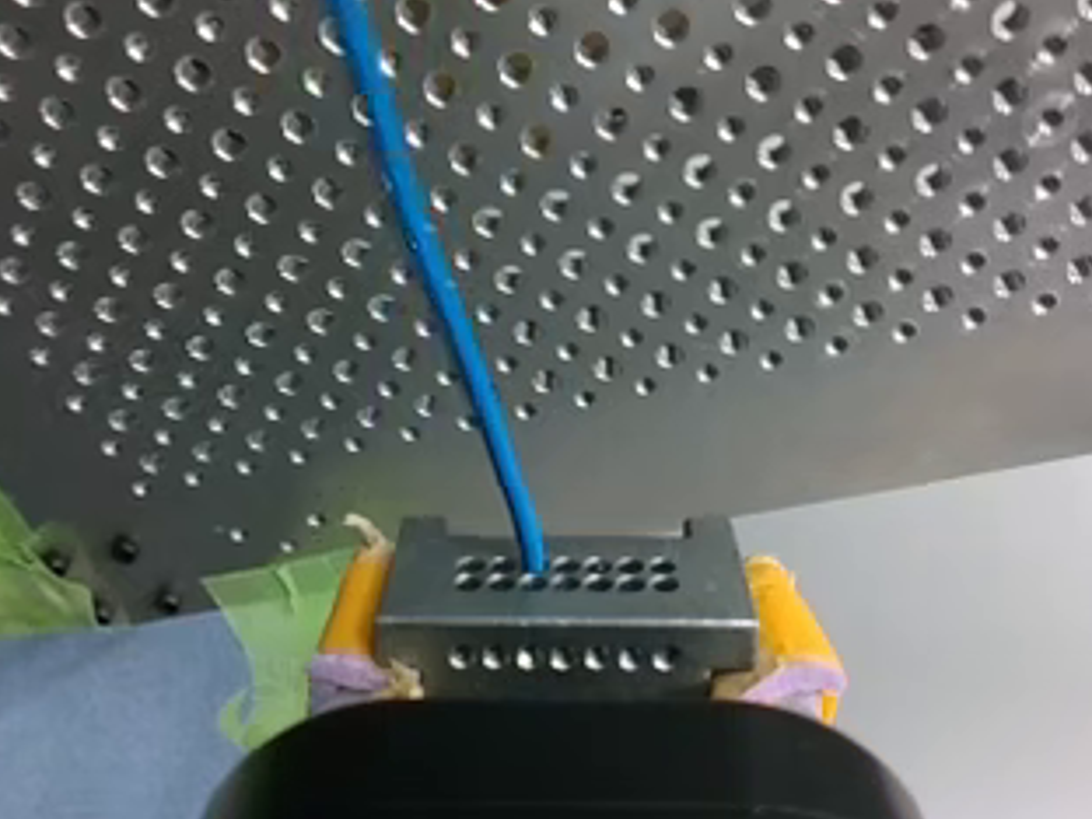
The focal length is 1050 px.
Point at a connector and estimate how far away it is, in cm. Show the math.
Location: (561, 596)
Endpoints: (379, 609), (754, 609)
Size in the image = 754 - 379 = 375 px
Real size ~ 3.7 cm
Distance = focal length * real size / size in the image = 1050 * 3.7 / 375 = 10.4 cm
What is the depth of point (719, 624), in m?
0.102
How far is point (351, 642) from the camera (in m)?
0.104
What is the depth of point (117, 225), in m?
0.295
